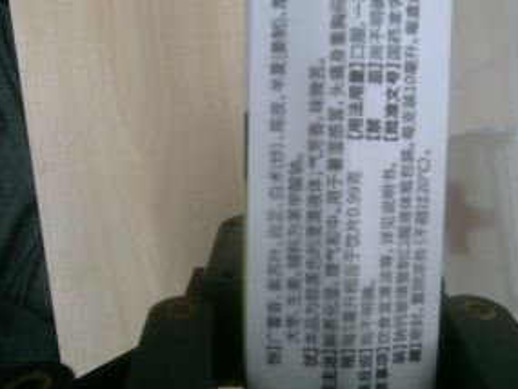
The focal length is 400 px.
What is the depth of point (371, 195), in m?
0.065
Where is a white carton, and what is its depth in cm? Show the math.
Pixel: (348, 219)
Edge pixels: (247, 216), (445, 219)
Size in the image = sqrt((445 - 247)^2 + (219 - 216)^2) = 198 px
True size ≈ 3.4 cm
Distance = focal length * true size / size in the image = 400 * 3.4 / 198 = 6.9 cm
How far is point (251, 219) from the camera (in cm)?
6.5
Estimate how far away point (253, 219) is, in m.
0.065
